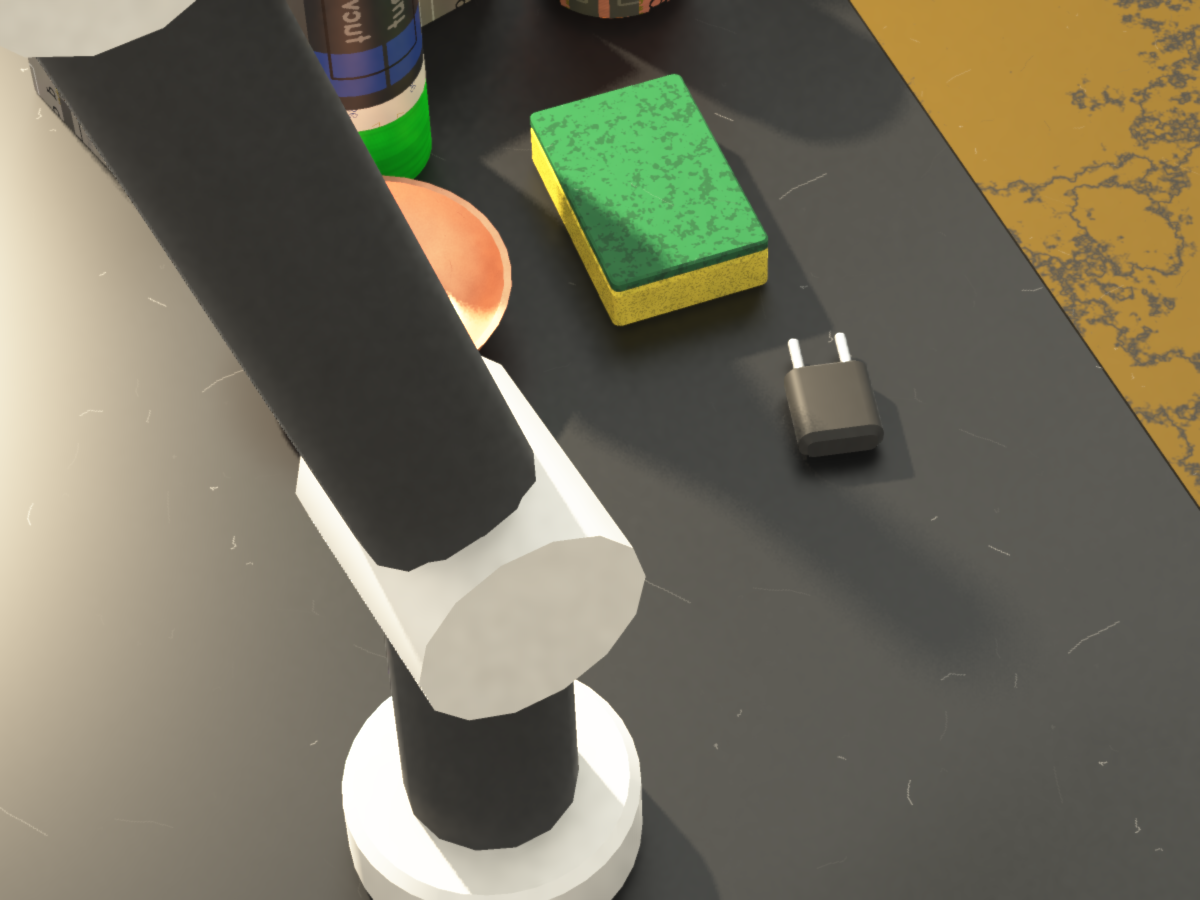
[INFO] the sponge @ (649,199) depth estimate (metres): 1.37
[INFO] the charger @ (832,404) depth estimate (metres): 1.32
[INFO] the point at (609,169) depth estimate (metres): 1.38
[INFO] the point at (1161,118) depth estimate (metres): 2.31
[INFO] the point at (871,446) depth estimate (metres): 1.32
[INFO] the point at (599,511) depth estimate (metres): 1.06
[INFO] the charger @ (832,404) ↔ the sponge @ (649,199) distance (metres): 0.12
